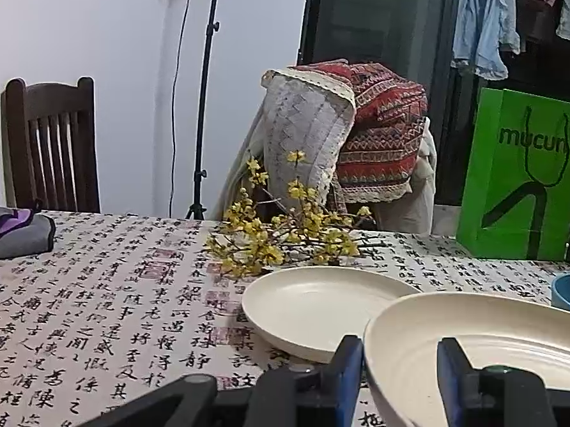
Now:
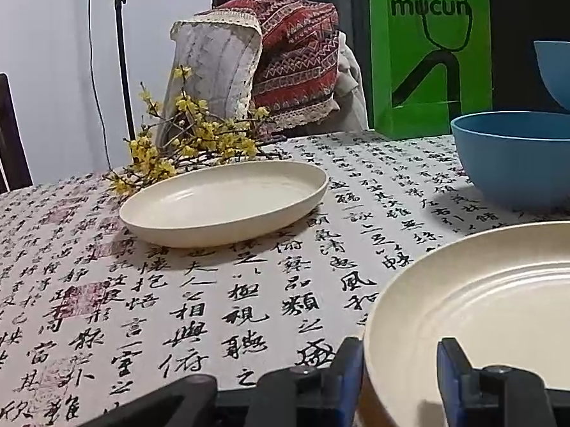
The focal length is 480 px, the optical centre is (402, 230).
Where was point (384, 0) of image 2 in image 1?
[494, 125]
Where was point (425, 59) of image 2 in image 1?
[519, 188]
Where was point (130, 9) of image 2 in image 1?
[219, 37]
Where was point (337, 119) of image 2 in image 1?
[406, 201]
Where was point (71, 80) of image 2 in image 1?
[149, 91]
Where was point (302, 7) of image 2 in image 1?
[395, 86]
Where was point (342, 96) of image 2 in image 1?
[416, 181]
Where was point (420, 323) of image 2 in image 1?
out of view
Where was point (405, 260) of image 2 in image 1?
hidden
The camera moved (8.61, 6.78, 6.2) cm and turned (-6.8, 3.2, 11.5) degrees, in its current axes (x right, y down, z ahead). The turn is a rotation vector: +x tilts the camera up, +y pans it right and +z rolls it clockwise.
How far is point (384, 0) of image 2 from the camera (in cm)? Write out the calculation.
In image 1: (494, 125)
Lens distortion: too large to triangulate
Depth by eye ≈ 63.8 cm
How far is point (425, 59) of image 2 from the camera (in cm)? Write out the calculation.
In image 1: (519, 188)
Lens distortion: too large to triangulate
Depth by eye ≈ 68.0 cm
